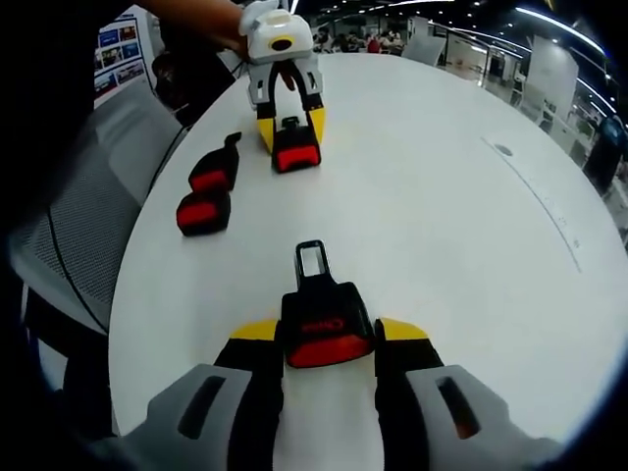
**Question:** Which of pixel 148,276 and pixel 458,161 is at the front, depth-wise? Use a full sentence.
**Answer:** Checking pixel 148,276 against pixel 458,161, the one with less depth is pixel 148,276.

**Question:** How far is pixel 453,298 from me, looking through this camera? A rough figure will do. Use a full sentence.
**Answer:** Seen from the camera, pixel 453,298 lies at a depth of 13 centimetres.

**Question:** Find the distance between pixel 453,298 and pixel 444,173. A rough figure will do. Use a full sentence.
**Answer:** Pixel 453,298 and pixel 444,173 sit about 16 centimetres from each other.

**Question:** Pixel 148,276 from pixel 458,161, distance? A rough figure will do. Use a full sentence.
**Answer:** The estimated distance from pixel 458,161 to pixel 148,276 is 41 centimetres.

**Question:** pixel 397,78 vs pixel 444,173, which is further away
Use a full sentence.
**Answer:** Of pixel 397,78 and pixel 444,173, the one farther from the camera is pixel 397,78.

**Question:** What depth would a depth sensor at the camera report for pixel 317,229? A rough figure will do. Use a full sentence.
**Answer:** Judging by eye, pixel 317,229 is 18 centimetres from the camera.

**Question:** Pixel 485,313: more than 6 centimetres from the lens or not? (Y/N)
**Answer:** Y.

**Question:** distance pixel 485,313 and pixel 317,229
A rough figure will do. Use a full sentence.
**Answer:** The actual distance between pixel 485,313 and pixel 317,229 is close to 16 centimetres.

